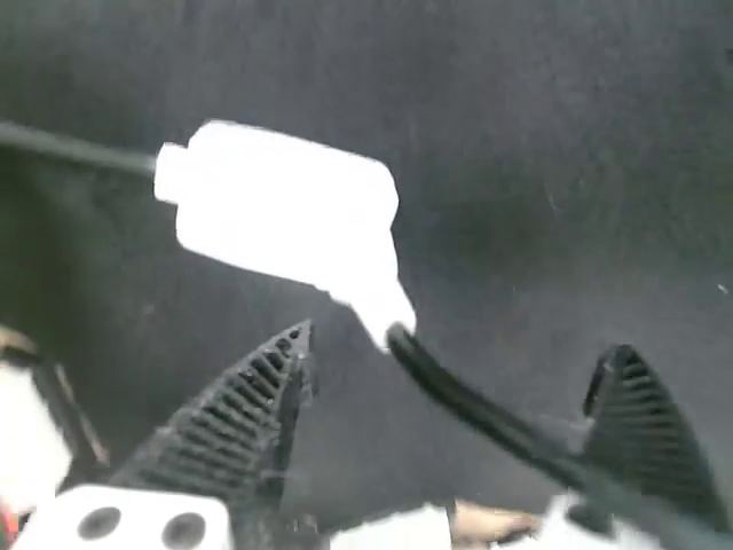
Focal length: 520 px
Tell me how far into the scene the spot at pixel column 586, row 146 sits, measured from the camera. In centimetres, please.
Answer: Somewhere near 13.2 centimetres.
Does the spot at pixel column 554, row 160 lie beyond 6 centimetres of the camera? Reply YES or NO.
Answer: YES.
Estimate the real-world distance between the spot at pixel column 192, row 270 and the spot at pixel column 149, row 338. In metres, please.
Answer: Straight line: 0.033 metres.
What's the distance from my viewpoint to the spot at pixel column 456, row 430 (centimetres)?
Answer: The depth is 19.6 centimetres.
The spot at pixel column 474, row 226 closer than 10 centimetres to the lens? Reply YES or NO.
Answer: NO.
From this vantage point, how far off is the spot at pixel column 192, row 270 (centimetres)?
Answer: That's 15.6 centimetres.
